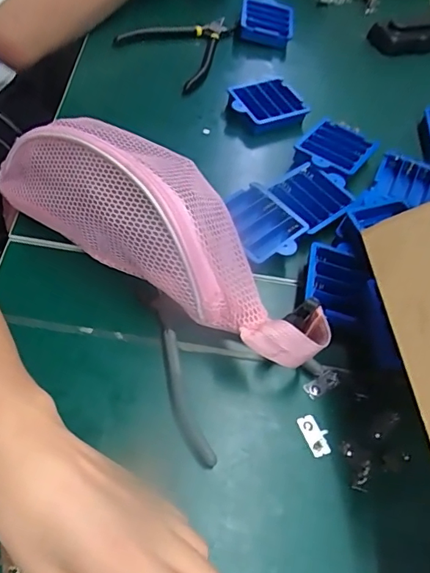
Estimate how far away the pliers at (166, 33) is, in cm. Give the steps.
Edges: (118, 34), (197, 89)
True size across the line of sight ≈ 11.2 cm
Size in the image = √((197 - 118)² + (89 - 34)²) = 96 px
Focal length ≈ 490 px
Distance = focal length · true size / size in the image = 490 · 11.2 / 96 = 57.2 cm
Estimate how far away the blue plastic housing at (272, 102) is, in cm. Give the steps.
Edges: (227, 110), (298, 97)
True size across the line of sight ≈ 7.7 cm
Size in the image = √((298 - 227)² + (110 - 97)²) = 72 px
Distance = focal length · true size / size in the image = 490 · 7.7 / 72 = 52.4 cm
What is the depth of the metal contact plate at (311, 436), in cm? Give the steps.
Edges: (305, 415), (325, 456)
True size across the line of sight ≈ 3.3 cm
Size in the image = √((325 - 305)² + (456 - 415)²) = 46 px
Distance = focal length · true size / size in the image = 490 · 3.3 / 46 = 35.2 cm
